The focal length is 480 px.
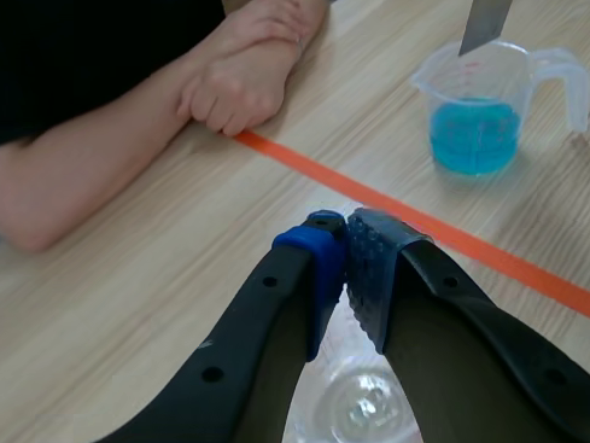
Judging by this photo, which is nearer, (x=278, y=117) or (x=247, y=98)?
(x=247, y=98)

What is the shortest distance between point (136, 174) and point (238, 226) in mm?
153

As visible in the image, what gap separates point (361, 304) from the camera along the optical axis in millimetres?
119

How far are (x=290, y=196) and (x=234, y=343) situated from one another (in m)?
0.377

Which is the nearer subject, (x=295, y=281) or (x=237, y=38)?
(x=295, y=281)

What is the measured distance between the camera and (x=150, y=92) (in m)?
0.515

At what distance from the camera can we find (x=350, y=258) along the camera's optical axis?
12.2cm

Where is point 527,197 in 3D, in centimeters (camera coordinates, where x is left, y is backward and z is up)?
(-19.4, -38.9, 2.0)

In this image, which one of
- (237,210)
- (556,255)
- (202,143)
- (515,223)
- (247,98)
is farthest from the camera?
(202,143)

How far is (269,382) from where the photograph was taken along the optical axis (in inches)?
3.11

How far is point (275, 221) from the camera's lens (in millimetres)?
433

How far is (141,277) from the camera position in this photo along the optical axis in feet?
1.389

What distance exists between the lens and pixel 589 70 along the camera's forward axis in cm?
47.7

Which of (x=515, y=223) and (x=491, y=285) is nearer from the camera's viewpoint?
(x=491, y=285)

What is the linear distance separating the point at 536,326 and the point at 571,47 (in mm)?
354

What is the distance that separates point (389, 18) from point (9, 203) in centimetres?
50.2

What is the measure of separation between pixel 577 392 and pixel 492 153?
1.193 feet

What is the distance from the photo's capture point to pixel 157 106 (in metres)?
0.513

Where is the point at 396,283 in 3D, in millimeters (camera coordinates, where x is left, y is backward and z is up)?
(-22, -102, -13)

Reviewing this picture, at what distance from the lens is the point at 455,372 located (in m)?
0.082

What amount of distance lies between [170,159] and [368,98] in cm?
22.9

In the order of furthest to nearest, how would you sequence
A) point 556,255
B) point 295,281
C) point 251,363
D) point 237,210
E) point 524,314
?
point 237,210 > point 556,255 > point 524,314 > point 295,281 > point 251,363

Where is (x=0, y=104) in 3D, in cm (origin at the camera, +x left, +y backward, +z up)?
(27.3, -44.2, 10.9)
